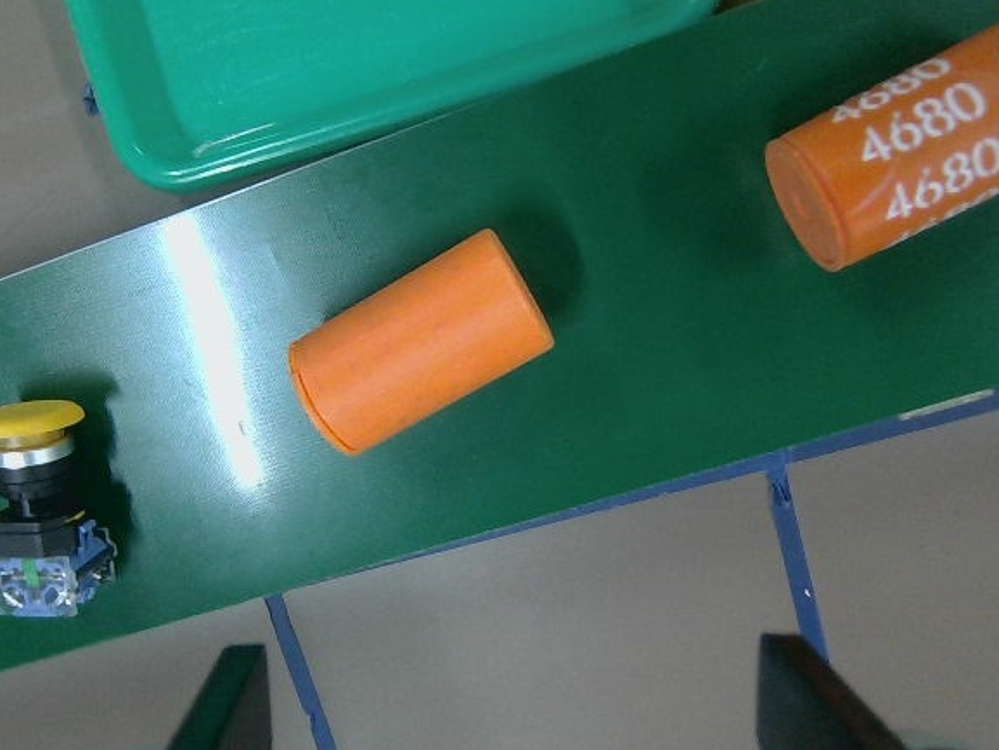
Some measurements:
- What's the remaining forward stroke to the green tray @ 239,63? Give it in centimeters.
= 20.9
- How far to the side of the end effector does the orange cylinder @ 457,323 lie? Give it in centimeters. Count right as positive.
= -0.9
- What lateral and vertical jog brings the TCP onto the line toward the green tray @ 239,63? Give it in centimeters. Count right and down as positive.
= (-10.3, -16.8)
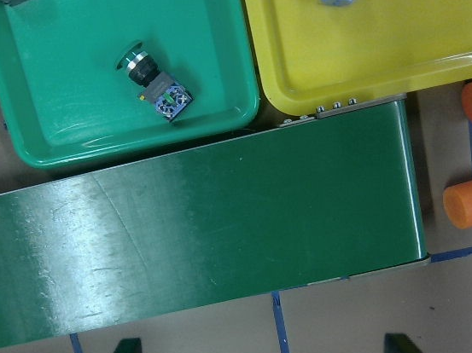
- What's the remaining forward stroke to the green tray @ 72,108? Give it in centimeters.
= 27.1
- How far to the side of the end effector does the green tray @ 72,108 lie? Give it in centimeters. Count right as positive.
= -17.9
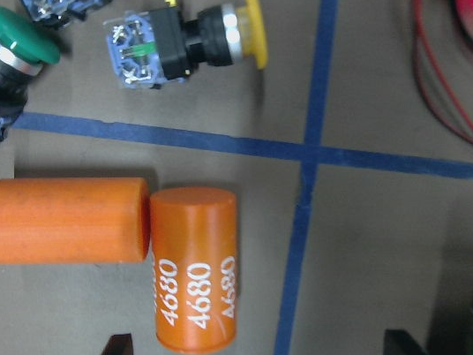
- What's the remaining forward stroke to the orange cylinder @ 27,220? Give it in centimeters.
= 4.7
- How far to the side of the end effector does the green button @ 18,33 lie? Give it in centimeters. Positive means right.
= -11.2
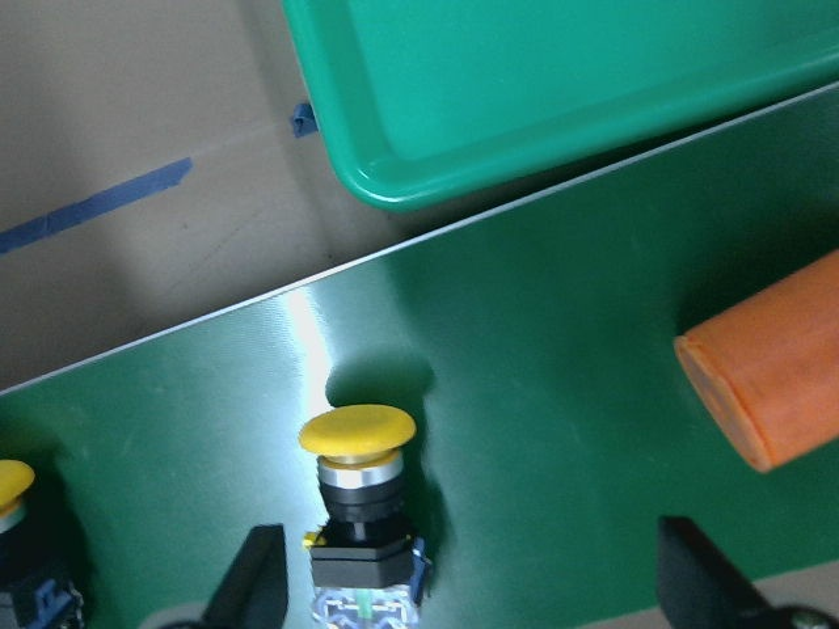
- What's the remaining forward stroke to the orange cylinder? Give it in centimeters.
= 1.1
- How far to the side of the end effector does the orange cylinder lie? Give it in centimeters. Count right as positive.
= 8.1
